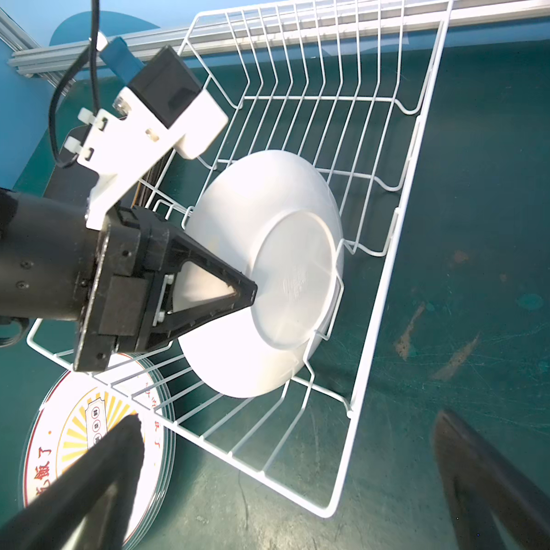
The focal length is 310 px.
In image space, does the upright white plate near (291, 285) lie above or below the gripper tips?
Above.
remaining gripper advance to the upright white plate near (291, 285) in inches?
5.9
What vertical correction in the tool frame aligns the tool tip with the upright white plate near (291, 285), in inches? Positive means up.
-1.9
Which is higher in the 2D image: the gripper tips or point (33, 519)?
The gripper tips.
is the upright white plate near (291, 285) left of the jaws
No.
